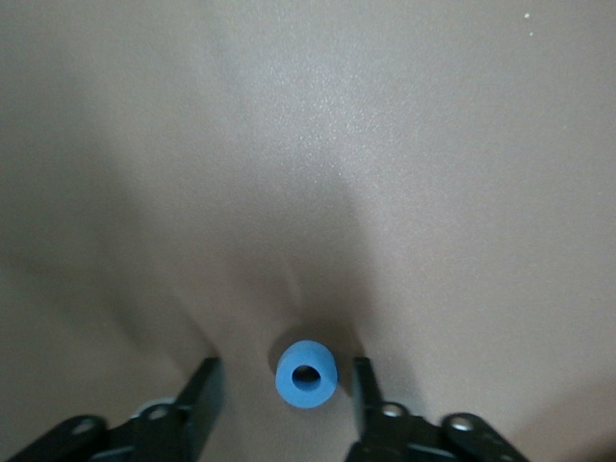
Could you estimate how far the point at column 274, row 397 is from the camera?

15.5 centimeters.

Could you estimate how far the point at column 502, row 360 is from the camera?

15.6 centimeters.

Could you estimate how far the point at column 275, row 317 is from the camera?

15.1 centimeters.

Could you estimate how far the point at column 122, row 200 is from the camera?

14.5 centimeters.

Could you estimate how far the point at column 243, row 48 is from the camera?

14.0 centimeters.

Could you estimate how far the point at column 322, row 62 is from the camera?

14.2 centimeters.

